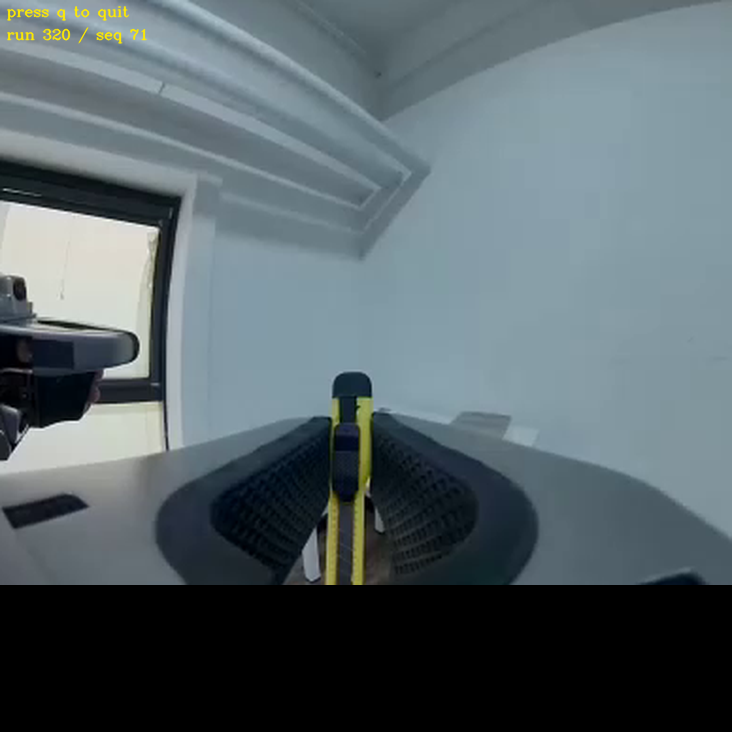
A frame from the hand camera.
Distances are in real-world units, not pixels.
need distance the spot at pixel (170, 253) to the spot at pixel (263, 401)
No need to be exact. 0.8 m
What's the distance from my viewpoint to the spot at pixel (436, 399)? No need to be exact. 1.4 m
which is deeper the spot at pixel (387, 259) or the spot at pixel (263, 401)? the spot at pixel (387, 259)
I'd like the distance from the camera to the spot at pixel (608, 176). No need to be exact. 0.9 m
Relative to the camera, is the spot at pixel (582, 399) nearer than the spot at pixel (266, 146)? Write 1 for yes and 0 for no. 1
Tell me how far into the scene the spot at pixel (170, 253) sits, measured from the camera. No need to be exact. 1.1 m
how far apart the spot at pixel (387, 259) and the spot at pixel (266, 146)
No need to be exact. 0.9 m
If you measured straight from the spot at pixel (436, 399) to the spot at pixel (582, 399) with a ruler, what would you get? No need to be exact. 0.7 m
